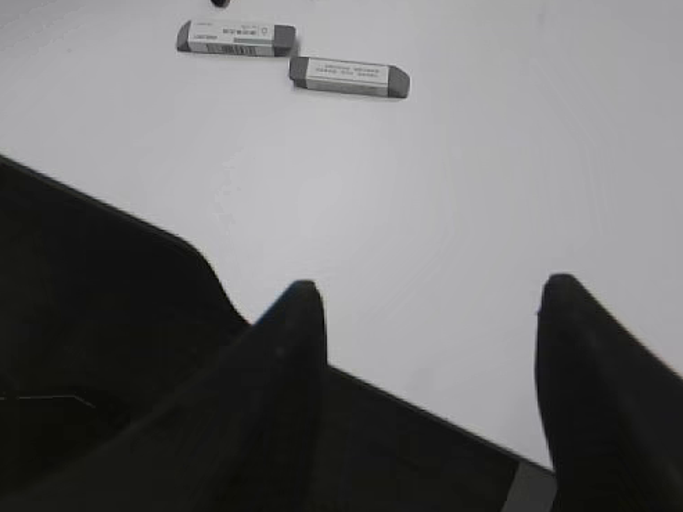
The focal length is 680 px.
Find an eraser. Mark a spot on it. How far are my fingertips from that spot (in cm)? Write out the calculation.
Where the fingertips would meet: pixel (436, 329), depth ≈ 12.1 cm
Eraser: pixel (309, 74), depth ≈ 36.4 cm
Ahead = object depth − fingertip depth = 36.4 − 12.1 = 24.3 cm
Right of the fingertips ≈ -7.0 cm
Down from the fingertips ≈ -8.6 cm
Total distance = √(ahead² + right² + down²) = √(24.3² + (-7.0)² + (-8.6)²) = 26.7 cm
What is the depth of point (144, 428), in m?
0.075
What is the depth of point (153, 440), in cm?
7.2
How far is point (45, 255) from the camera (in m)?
1.016
